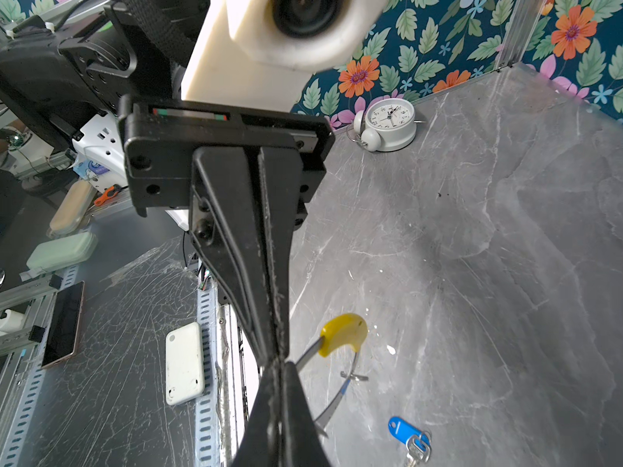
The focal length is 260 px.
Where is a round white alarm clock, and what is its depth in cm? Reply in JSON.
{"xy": [384, 123], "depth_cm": 58.2}
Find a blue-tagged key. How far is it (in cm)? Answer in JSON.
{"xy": [402, 430], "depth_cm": 33.9}
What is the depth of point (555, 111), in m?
0.536
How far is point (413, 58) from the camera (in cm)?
65.4
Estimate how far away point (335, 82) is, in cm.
66.2
